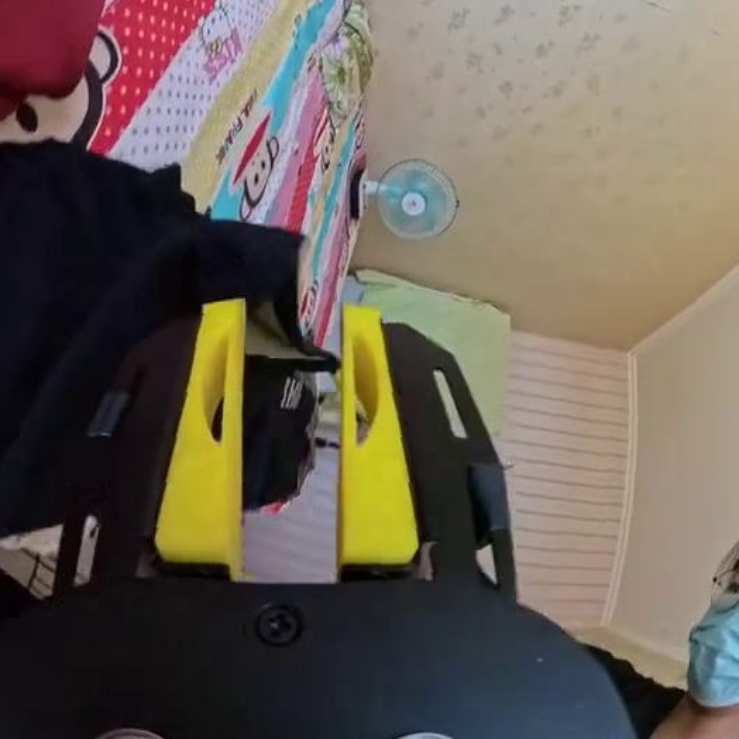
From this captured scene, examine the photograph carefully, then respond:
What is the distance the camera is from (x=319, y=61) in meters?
0.902

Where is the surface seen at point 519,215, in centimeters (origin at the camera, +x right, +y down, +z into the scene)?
(85.0, -81.2, 201.7)

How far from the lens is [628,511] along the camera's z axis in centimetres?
283.2

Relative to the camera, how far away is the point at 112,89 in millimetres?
263

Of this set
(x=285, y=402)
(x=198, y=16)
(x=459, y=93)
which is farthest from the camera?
(x=459, y=93)

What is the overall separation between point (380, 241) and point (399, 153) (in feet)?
2.477

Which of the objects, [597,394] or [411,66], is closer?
[411,66]

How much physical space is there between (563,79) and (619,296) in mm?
1735

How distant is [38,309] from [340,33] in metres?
1.249

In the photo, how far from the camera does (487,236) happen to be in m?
2.226

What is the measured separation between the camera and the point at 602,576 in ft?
8.872

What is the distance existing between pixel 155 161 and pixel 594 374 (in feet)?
11.650

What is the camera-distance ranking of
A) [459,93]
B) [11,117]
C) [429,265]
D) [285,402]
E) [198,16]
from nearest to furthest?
1. [11,117]
2. [198,16]
3. [285,402]
4. [459,93]
5. [429,265]

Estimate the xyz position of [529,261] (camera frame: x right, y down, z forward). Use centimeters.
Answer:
(103.0, -64.7, 237.6)

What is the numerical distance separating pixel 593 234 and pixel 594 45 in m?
1.129

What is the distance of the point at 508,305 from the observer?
2904 mm

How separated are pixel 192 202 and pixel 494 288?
2.570m

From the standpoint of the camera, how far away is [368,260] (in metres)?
2.669

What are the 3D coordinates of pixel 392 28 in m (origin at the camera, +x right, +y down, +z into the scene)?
(0.144, -1.243, 1.136)

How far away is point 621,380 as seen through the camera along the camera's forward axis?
315.2 cm

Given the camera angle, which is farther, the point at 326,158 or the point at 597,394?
the point at 597,394

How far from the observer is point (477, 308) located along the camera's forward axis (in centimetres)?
282.6

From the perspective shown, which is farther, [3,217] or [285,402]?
[285,402]
